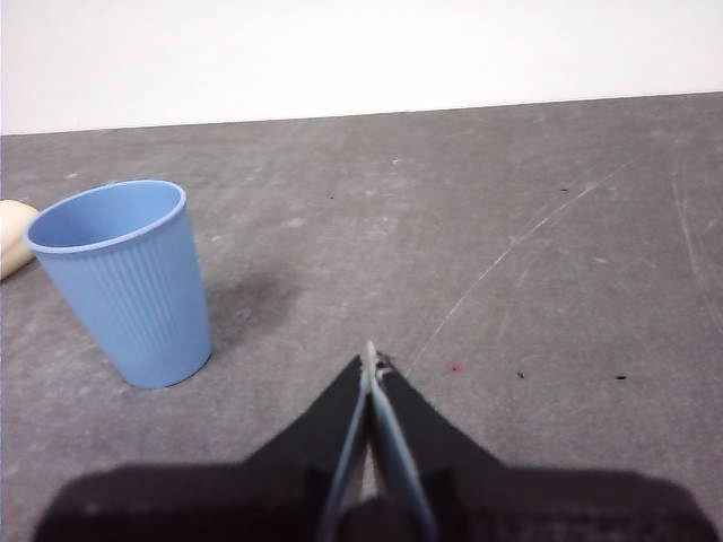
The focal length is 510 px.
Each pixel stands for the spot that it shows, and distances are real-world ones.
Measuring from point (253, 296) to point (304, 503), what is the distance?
0.34m

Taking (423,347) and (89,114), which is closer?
(423,347)

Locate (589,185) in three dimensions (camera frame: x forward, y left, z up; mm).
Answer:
(467, -200, 77)

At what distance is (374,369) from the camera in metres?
0.12

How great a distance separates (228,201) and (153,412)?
284mm

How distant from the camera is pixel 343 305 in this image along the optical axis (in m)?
0.36

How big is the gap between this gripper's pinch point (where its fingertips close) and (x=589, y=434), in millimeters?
166

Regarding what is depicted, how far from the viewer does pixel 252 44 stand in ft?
2.27

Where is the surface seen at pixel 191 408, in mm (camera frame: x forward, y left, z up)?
(293, 103, -80)

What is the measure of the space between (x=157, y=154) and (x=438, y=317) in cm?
51.4

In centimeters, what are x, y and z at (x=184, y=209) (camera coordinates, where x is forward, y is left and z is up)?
(27.8, 10.1, 3.3)

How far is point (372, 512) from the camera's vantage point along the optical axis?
0.260ft

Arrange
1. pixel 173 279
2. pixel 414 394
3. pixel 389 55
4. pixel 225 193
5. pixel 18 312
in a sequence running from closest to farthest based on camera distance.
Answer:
pixel 414 394 → pixel 173 279 → pixel 18 312 → pixel 225 193 → pixel 389 55

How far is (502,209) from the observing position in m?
0.45

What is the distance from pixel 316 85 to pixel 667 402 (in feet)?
1.98

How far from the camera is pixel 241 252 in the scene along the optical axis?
0.44 meters

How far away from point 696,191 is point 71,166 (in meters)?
0.71

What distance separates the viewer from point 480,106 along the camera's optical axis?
0.70 m

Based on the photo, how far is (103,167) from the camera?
0.66 m

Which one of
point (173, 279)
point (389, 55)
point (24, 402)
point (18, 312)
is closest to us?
point (173, 279)

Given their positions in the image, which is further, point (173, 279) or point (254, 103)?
point (254, 103)

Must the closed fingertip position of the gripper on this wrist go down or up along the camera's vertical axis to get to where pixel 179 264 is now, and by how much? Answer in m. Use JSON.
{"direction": "up", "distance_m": 0.028}

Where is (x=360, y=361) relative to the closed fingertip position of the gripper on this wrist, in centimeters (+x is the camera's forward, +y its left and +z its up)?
(-1.1, 0.2, 0.4)

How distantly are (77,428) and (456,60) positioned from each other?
0.59 m

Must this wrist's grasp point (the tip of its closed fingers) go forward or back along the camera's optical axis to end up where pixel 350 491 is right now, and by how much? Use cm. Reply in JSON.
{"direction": "back", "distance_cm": 3.2}

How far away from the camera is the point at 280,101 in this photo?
0.73 m

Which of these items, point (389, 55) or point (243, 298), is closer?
point (243, 298)
